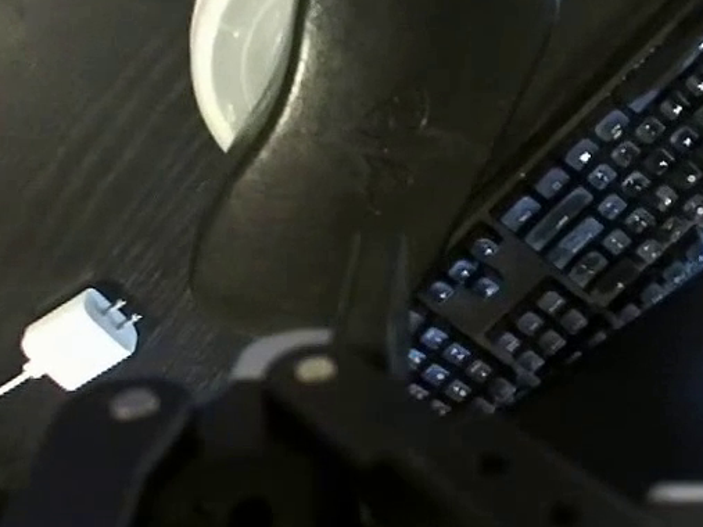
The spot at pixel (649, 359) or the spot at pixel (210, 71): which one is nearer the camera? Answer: The spot at pixel (210, 71).
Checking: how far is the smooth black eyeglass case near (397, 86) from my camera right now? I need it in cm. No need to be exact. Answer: About 28 cm.
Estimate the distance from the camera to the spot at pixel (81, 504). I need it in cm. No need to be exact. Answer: About 10 cm.
